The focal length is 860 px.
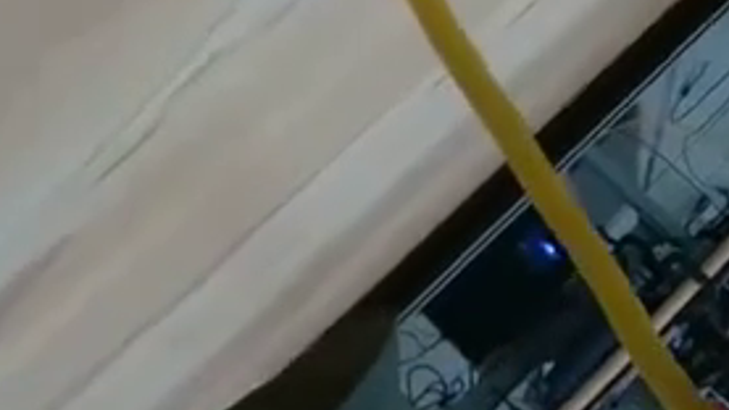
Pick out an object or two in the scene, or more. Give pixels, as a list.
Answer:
- yellow cord [548,201]

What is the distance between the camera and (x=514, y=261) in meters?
2.489

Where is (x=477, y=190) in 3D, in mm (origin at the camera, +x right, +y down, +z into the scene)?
(61, -8, 448)

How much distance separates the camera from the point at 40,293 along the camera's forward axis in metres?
0.262

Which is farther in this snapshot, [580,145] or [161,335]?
[580,145]

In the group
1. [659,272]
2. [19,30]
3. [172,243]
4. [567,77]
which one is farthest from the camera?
[659,272]

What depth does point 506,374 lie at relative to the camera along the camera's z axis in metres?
2.549

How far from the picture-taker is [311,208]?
336 millimetres

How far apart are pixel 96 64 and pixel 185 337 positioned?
0.161m

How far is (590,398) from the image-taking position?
2.149 metres

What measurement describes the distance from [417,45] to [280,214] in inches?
3.16

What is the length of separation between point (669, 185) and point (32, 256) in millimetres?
3753

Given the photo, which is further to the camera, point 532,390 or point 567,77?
point 532,390

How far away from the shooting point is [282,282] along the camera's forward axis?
14.54 inches

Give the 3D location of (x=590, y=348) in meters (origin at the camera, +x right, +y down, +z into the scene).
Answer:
(0.677, 0.428, 2.471)

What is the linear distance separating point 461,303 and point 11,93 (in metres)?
2.343

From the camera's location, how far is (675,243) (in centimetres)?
247.6

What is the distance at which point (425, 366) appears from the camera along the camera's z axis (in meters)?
2.683
